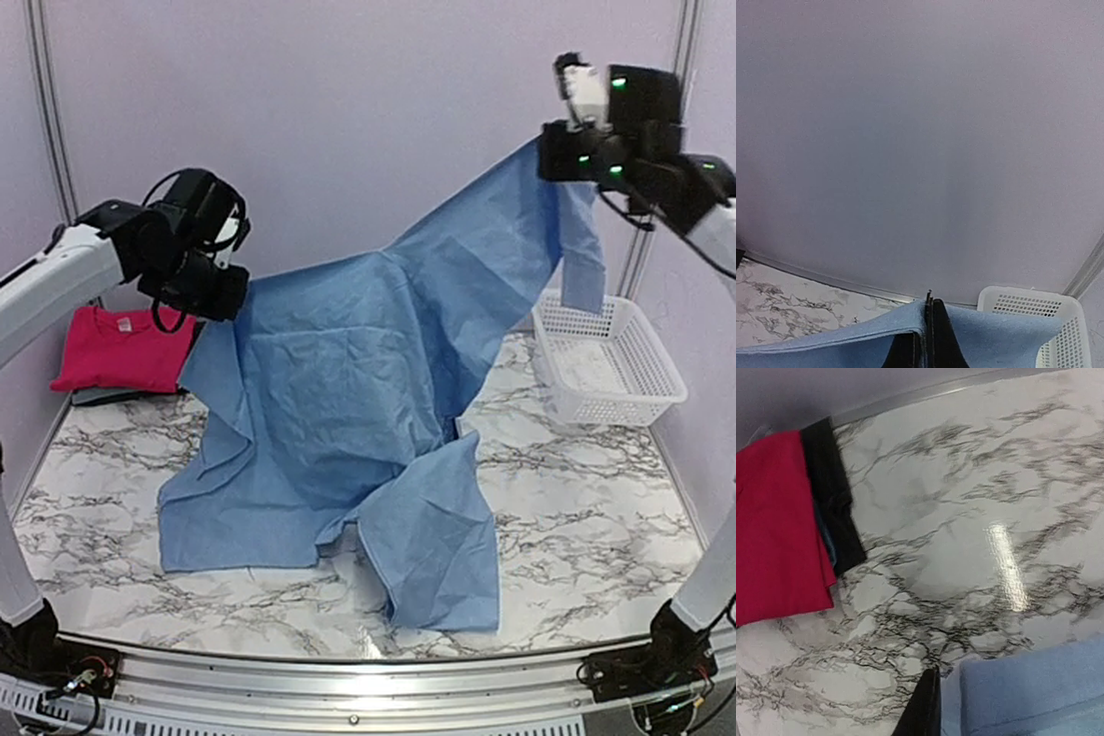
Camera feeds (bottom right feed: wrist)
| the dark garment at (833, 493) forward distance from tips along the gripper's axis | 11.3 inches |
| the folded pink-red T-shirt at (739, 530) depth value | 12.5 inches |
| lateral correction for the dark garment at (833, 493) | left 5.7 inches |
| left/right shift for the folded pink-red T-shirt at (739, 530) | left 9.9 inches |
